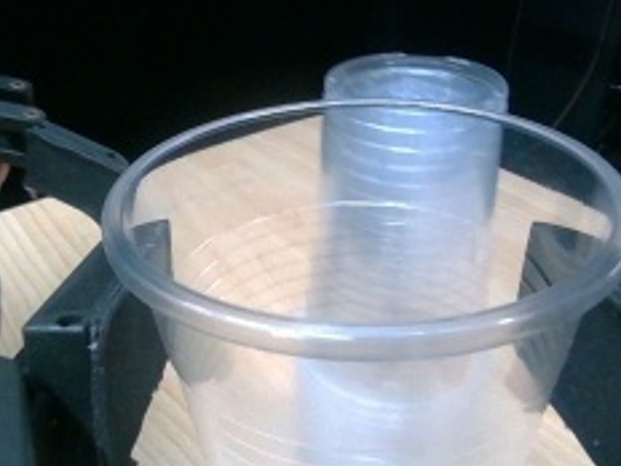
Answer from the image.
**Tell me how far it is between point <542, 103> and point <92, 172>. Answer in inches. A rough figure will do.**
53 inches.

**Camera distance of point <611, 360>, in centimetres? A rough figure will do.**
8 centimetres.

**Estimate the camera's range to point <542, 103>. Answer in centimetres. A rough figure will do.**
137 centimetres.

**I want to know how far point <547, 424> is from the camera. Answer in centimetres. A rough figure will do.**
29 centimetres.

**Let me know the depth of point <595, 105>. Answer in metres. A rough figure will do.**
1.35 metres.

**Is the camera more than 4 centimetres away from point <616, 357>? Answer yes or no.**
Yes.

